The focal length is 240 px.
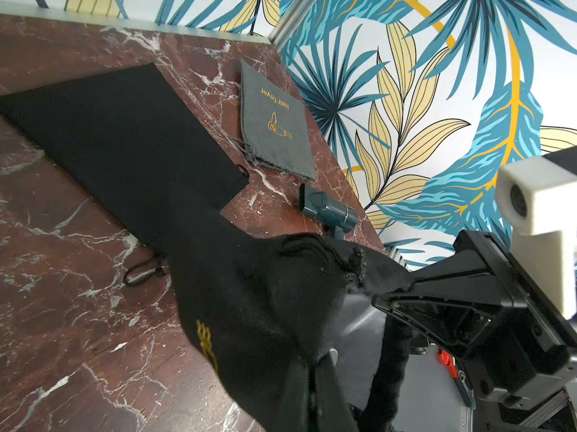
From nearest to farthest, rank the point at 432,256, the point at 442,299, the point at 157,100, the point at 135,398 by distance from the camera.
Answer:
1. the point at 442,299
2. the point at 135,398
3. the point at 157,100
4. the point at 432,256

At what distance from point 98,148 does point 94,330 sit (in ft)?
0.710

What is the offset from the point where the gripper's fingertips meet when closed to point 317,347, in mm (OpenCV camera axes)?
(1, -7, -11)

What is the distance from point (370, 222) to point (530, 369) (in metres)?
0.722

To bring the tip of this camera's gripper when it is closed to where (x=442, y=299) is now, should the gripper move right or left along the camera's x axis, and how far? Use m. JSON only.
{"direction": "right", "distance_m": 0.092}

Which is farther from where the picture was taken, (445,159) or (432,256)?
(432,256)

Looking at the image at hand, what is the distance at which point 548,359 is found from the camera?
12.3cm

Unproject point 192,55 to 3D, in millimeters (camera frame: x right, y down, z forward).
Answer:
(-192, -304, 511)

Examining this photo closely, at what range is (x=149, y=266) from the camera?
0.348m

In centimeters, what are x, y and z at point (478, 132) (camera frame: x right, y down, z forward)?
(46.6, -19.2, 54.9)

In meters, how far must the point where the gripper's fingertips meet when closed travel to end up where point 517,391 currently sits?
0.147

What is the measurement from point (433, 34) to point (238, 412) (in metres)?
0.796

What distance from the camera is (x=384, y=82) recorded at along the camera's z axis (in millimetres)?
633

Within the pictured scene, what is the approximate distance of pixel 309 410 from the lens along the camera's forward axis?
2.74 inches

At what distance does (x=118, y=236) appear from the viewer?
338mm

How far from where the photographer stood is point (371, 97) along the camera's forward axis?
669mm

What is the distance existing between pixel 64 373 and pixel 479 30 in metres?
0.857

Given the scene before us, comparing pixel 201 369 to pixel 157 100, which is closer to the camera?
pixel 201 369

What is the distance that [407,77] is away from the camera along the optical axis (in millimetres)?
597

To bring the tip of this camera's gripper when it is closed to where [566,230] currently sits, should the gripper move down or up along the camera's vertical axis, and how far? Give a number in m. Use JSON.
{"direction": "up", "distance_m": 0.043}

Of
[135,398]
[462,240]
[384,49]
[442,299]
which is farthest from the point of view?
[384,49]

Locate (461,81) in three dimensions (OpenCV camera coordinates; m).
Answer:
(0.408, -0.298, 0.534)

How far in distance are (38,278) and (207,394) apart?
233 mm

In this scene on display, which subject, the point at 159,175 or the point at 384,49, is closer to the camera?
the point at 159,175

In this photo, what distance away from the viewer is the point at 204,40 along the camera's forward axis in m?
0.548

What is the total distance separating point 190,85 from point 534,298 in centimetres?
56.5

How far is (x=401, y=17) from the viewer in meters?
0.558
